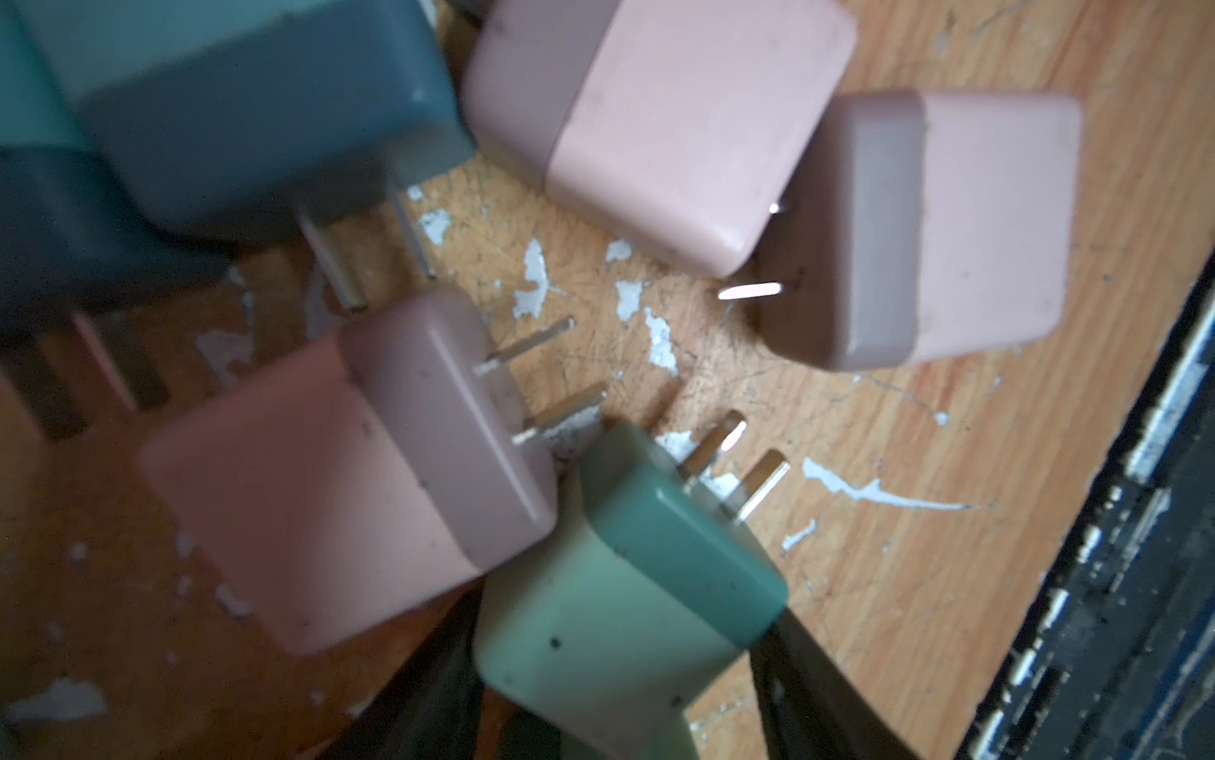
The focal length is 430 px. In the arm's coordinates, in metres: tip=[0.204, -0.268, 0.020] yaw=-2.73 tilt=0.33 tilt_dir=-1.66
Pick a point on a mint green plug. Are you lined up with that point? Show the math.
Mint green plug: at (591, 631)
Going straight down, the gripper lands at: (611, 593)
Gap right in the image ≈ -0.007 m
Gap up in the image ≈ 0.013 m (measured parallel to the ground, though from here the point appears below the landing spot)
Image right, in the arm's axes = (cos(yaw), sin(yaw)) = (cos(-2.73), sin(-2.73)) = (-0.916, -0.400)
Image up, in the arm's axes = (-sin(yaw), cos(yaw)) = (0.400, -0.916)
Move = gap right × image right + gap up × image up = -0.007 × (-0.916, -0.400) + 0.013 × (0.400, -0.916) = (0.012, -0.009) m
Target = tip + move = (0.204, -0.268) + (0.012, -0.009) = (0.216, -0.277) m
Distance to move = √(0.012² + (-0.009)²) = 0.015 m
Lined up (within 0.02 m)? 0.015 < 0.02, so yes
